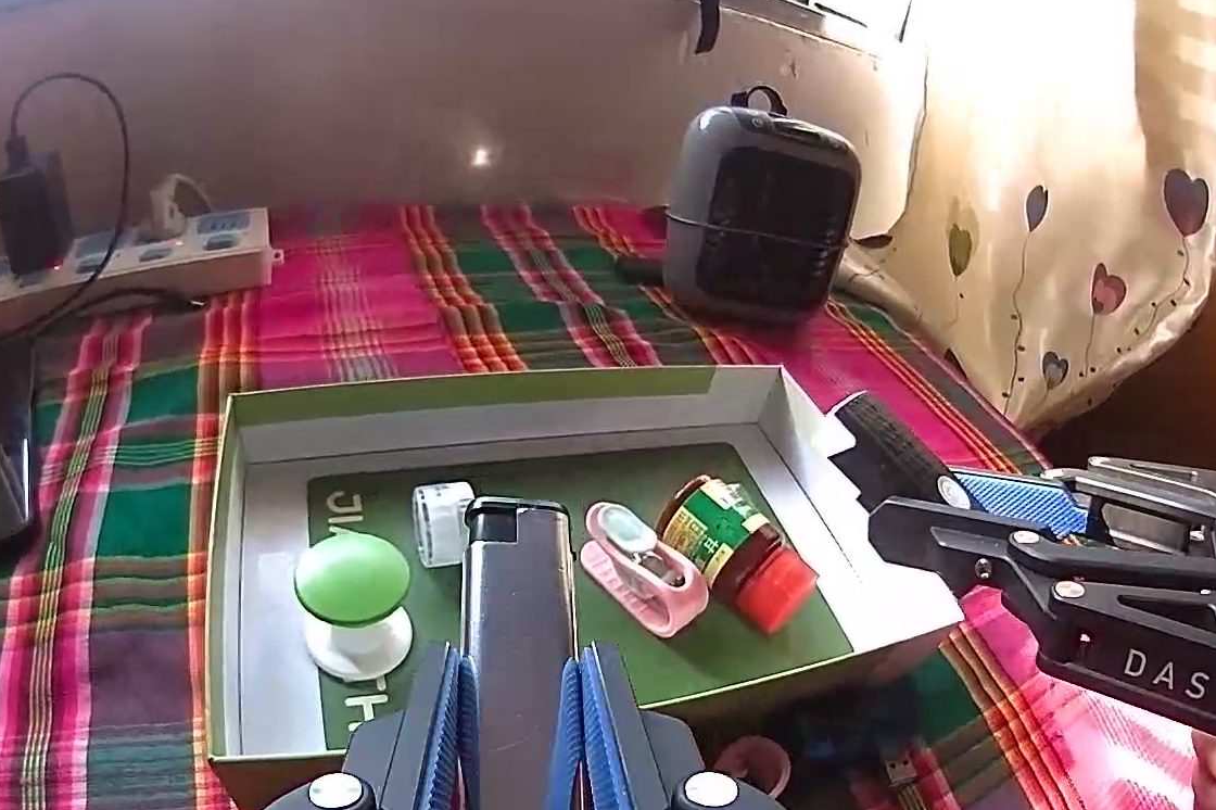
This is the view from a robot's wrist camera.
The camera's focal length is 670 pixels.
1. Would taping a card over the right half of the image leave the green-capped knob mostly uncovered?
Yes
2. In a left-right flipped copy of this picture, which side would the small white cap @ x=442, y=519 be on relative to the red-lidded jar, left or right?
Right
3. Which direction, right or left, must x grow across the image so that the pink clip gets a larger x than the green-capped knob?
Right
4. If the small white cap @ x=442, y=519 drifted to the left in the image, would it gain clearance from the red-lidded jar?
Yes
